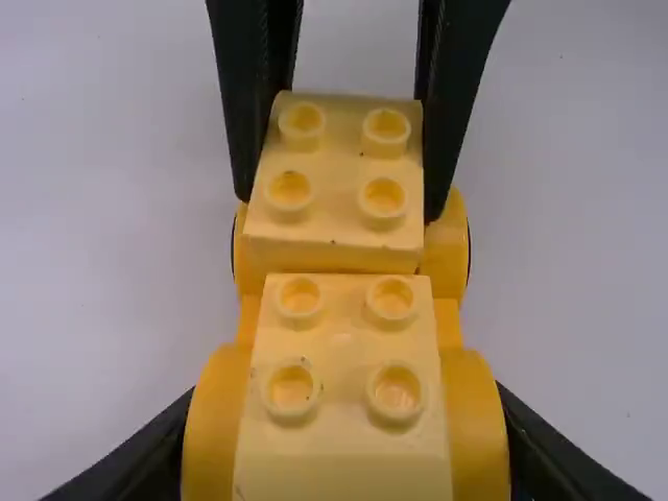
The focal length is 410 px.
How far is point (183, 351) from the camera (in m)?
0.11
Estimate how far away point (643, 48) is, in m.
0.20
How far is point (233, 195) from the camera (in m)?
0.14
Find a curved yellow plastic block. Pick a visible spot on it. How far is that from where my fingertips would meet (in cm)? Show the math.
Where the fingertips would meet: at (345, 402), depth ≈ 9.5 cm
Curved yellow plastic block: at (444, 263), depth ≈ 9.3 cm
Forward = object depth - fingertip depth = 9.3 - 9.5 = -0.2 cm
Right of the fingertips ≈ 2.3 cm
Down from the fingertips ≈ -3.2 cm
Distance = √(forward² + right² + down²) = √((-0.2)² + 2.3² + (-3.2)²) = 3.9 cm
